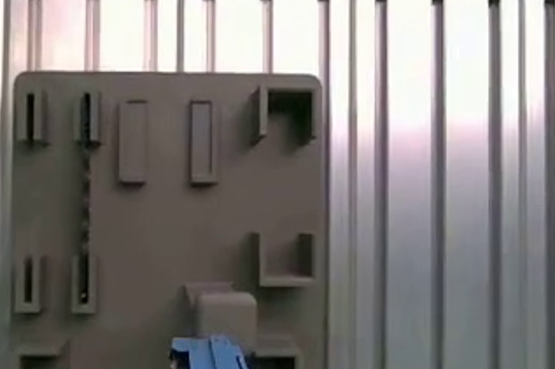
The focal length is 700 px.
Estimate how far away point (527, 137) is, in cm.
47.5
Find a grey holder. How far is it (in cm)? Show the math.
Pixel: (170, 191)
Edge pixels: (169, 76), (169, 340)
Span in the image = 340 - 76 = 264 px
Actual span ≈ 17.6 cm
Distance from the camera = focal length · actual span / span in the image = 700 · 17.6 / 264 = 46.7 cm
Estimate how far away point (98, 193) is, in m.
0.459
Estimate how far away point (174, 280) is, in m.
0.460
